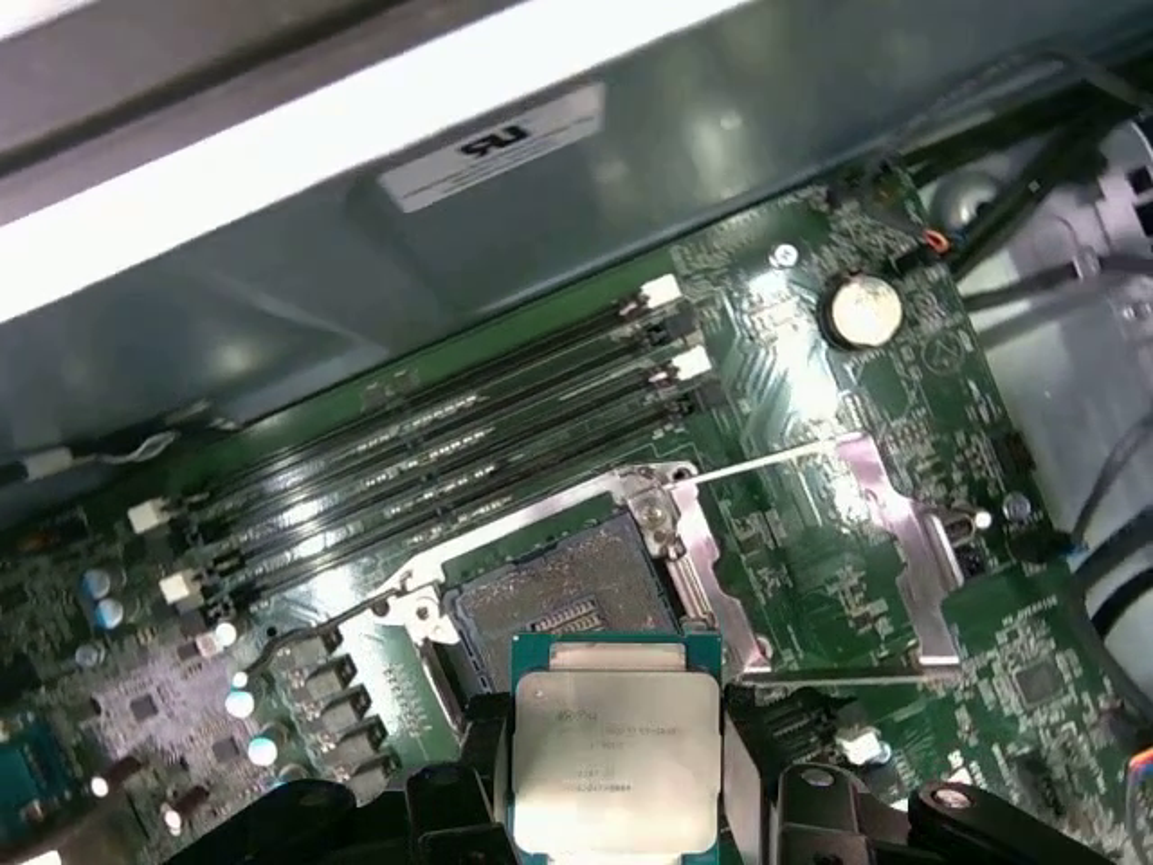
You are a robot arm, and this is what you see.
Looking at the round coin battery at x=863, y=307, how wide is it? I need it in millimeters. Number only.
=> 23
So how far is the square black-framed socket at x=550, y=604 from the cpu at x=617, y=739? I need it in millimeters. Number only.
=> 60
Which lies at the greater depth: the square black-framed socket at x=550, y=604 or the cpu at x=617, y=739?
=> square black-framed socket
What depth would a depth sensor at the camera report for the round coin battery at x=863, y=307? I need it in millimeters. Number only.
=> 200
